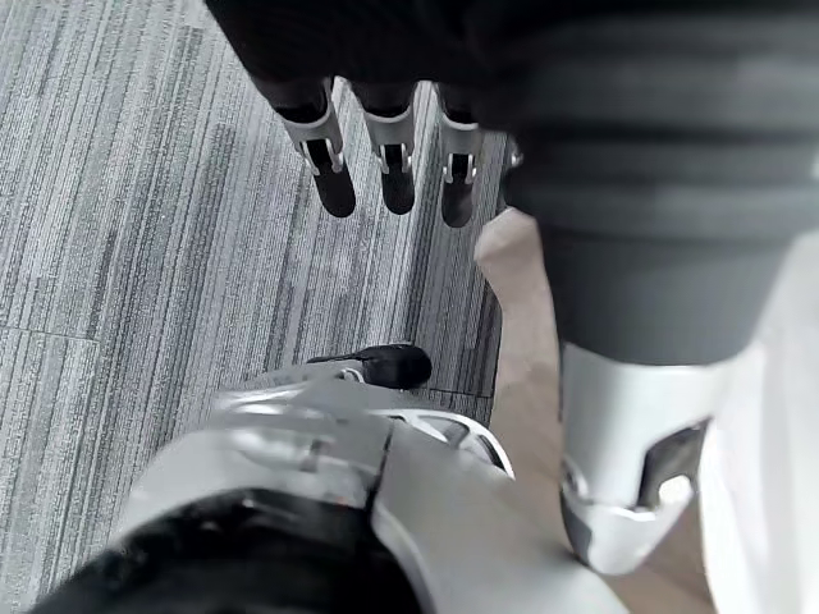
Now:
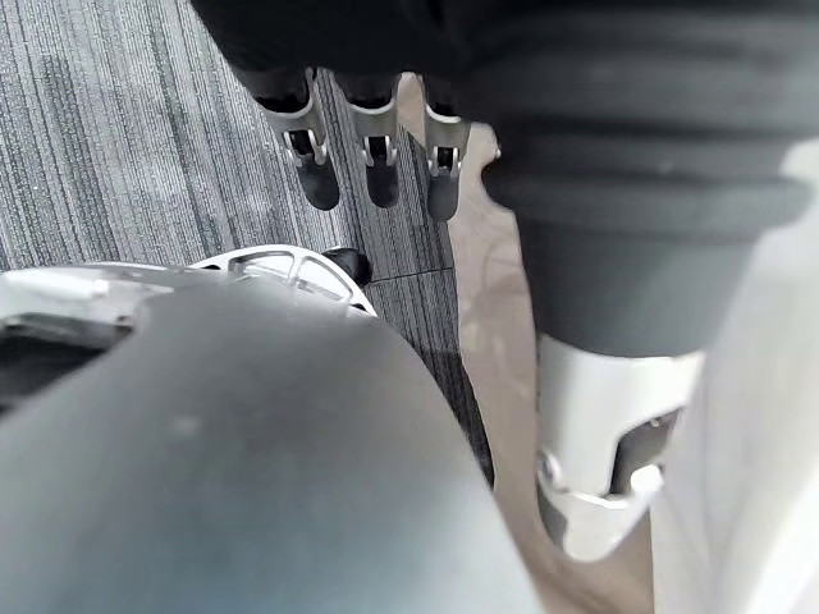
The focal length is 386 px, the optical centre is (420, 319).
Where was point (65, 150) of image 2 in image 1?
[202, 196]
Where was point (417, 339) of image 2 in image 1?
hidden
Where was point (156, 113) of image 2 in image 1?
[287, 191]
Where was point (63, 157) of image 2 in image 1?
[197, 201]
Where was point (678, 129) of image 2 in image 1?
on the gripper
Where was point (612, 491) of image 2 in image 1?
on the gripper
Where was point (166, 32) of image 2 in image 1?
hidden
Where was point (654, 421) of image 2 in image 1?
on the gripper
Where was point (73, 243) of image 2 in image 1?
[169, 269]
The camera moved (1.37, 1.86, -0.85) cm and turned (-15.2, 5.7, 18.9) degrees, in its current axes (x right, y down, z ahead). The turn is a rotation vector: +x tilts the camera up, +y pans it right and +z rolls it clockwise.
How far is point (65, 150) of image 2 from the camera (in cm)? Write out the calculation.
Same point in image 1: (202, 196)
Lens distortion: small
Corrected for the turn = (202, 196) rotated by (15.2, -5.7, -18.9) degrees = (68, 162)
Shift in y = 162 − 150 = 12 px
Pixels from centre = 162 − 319 = -157 px
Depth = (focal length × move down − pixels from centre × move ahead) / shift = (386 × 1.86 − (-157) × (-0.85)) / 12 = (717.96 − 133.45) / 12 = 584.51 / 12 = 48.7 cm
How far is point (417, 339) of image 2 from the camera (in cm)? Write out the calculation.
Same point in image 1: hidden, so can't triangulate
Estimated depth ≈ 66.6 cm
